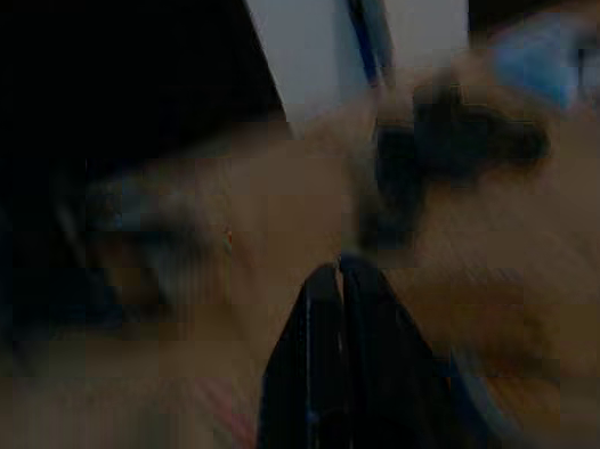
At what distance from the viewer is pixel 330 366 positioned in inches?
2.82

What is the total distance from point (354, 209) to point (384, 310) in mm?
227

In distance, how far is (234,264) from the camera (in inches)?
11.89

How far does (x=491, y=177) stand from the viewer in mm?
290

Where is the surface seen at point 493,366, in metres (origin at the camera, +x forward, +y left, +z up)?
(0.202, -0.083, -0.061)

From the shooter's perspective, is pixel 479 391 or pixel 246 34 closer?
pixel 479 391

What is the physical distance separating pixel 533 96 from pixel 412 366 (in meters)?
0.328

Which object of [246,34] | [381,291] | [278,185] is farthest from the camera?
[246,34]

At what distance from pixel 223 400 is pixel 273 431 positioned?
0.584 ft

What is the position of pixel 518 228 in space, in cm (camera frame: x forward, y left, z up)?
(25.9, -12.1, -0.2)

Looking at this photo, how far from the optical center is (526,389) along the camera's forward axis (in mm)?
192

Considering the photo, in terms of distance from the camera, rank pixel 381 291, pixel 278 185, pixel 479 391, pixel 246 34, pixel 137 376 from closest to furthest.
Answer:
1. pixel 381 291
2. pixel 479 391
3. pixel 137 376
4. pixel 278 185
5. pixel 246 34

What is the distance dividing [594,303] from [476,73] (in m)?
0.236

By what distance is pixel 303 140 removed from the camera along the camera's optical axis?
387 mm

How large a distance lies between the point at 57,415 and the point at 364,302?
24.0cm

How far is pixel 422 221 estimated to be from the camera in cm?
28.5

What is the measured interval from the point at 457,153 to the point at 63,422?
268 millimetres

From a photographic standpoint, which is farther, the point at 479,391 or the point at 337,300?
the point at 479,391

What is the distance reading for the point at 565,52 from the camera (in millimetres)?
346

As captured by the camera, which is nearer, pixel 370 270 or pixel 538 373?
pixel 370 270

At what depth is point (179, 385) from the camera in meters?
0.246

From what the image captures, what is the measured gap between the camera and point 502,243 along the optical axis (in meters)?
0.256

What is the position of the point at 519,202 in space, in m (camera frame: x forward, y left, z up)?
(0.273, -0.129, 0.013)
